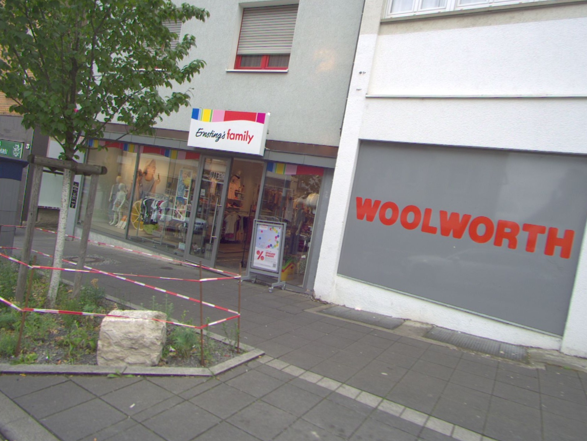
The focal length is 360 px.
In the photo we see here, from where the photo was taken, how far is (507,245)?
17.3ft

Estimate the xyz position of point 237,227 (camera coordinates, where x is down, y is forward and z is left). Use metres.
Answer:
(0.21, 11.35, 1.74)

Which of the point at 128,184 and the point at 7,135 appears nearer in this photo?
the point at 128,184

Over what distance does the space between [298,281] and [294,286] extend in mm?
1522

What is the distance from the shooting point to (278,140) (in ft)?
26.0

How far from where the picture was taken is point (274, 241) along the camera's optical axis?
287 inches

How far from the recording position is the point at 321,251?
23.0 ft

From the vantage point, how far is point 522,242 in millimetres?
5173

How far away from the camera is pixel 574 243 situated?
15.8 ft

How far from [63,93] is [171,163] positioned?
21.6 ft

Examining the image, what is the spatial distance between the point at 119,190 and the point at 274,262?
678 cm

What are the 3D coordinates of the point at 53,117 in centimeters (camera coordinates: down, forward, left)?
(-107, 409, 261)

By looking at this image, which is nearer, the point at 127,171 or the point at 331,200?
the point at 331,200

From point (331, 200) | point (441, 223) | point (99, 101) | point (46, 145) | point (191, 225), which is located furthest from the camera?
point (46, 145)

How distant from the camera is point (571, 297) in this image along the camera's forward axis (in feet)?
15.8

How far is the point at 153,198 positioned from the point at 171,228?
0.93 m

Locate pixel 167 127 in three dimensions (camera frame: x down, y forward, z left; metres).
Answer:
(-2.23, 9.36, 3.17)

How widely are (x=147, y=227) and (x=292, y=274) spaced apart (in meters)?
4.78

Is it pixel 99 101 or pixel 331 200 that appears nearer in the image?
pixel 99 101

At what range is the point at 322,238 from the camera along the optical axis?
7049 mm

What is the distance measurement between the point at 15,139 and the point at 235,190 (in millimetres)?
8467

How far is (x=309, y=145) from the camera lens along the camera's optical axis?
24.8ft

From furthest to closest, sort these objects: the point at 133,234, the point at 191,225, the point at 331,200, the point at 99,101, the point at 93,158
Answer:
the point at 93,158 > the point at 133,234 > the point at 191,225 > the point at 331,200 > the point at 99,101
